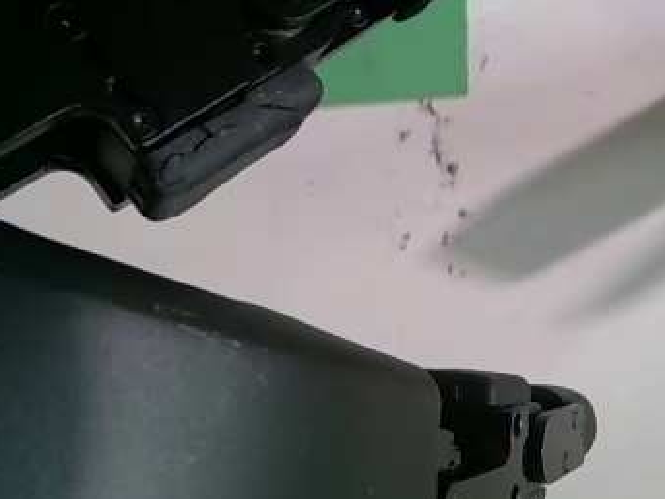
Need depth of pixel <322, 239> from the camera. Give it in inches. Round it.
Roughly 14 inches
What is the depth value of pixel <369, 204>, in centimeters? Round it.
Roughly 34 centimeters
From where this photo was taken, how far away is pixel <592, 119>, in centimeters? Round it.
Roughly 29 centimeters
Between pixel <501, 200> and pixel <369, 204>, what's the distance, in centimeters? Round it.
Roughly 6 centimeters
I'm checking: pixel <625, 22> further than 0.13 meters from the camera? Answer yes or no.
Yes
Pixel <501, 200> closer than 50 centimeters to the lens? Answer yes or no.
Yes
